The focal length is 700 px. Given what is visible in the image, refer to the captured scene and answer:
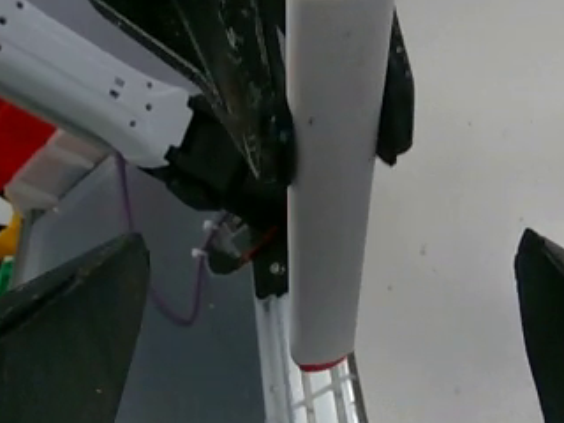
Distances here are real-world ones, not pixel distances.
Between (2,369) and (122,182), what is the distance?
872mm

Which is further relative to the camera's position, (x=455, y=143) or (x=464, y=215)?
(x=455, y=143)

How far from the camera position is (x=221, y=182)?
1.955ft

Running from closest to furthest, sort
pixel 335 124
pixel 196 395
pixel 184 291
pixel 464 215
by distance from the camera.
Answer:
pixel 335 124, pixel 464 215, pixel 196 395, pixel 184 291

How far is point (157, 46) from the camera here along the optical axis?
0.427ft

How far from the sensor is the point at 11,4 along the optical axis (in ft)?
1.601

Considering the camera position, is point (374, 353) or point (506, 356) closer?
point (506, 356)

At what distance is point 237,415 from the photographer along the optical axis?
0.611 metres

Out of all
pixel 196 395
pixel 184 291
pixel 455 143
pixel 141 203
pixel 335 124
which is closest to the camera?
pixel 335 124

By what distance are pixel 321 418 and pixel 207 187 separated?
20.9cm

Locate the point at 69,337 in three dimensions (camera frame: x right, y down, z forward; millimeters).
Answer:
(-33, 20, 115)

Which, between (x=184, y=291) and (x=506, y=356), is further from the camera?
(x=184, y=291)

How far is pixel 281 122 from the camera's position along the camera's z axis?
0.090m

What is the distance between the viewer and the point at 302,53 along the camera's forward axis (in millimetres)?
82

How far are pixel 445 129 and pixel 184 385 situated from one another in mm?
344

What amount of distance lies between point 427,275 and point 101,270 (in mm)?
420

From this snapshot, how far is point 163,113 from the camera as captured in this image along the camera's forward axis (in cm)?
56.5

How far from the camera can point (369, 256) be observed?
57.5 cm

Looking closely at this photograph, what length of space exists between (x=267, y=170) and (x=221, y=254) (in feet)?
2.004

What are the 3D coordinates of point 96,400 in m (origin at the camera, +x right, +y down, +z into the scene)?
(-0.032, 0.033, 0.127)

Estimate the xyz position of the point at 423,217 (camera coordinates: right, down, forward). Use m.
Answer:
(0.114, 0.005, 0.547)

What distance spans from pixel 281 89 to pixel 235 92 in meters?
0.011

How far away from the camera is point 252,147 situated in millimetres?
97
